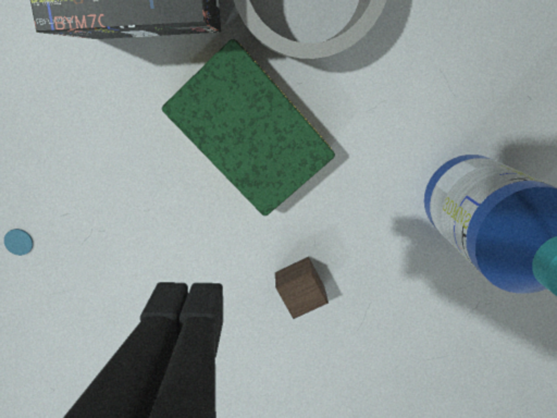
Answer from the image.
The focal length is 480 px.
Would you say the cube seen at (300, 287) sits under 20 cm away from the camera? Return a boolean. false
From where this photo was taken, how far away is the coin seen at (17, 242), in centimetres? about 36.6 cm
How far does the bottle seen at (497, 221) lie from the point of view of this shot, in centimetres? about 26.5 cm
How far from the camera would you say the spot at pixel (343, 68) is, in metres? about 0.336 m
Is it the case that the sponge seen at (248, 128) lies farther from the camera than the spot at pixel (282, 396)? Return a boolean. false
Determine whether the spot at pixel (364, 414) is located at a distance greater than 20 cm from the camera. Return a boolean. true
